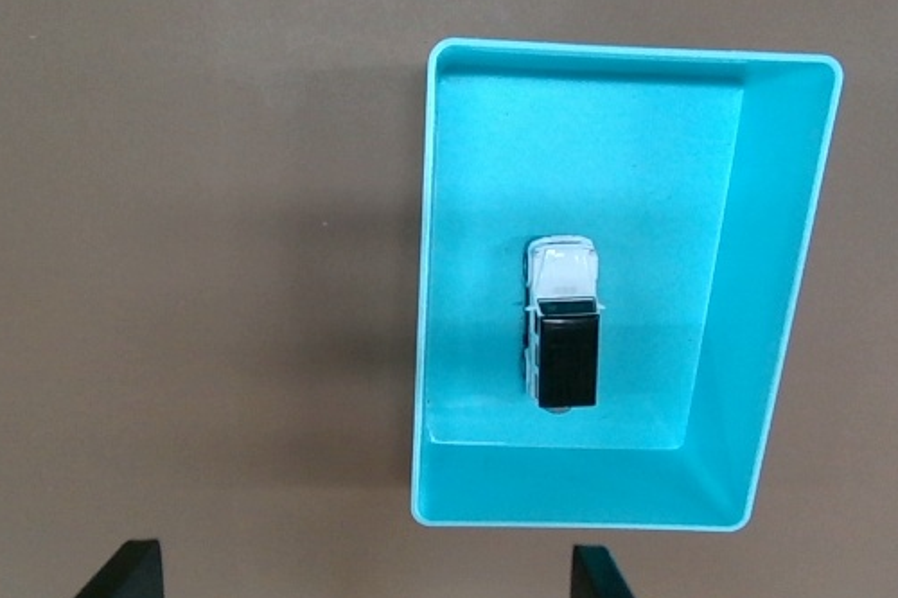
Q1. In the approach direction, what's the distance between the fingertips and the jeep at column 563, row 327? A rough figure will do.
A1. Roughly 33 cm ahead of the tips.

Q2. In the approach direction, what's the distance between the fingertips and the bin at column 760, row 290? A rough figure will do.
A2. Roughly 31 cm ahead of the tips.

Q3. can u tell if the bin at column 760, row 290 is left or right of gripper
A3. Hmm, right.

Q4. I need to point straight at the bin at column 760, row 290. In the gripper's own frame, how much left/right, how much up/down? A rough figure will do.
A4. The gripper should go 25 cm right and 4 cm up.

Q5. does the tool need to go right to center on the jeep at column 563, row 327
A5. yes

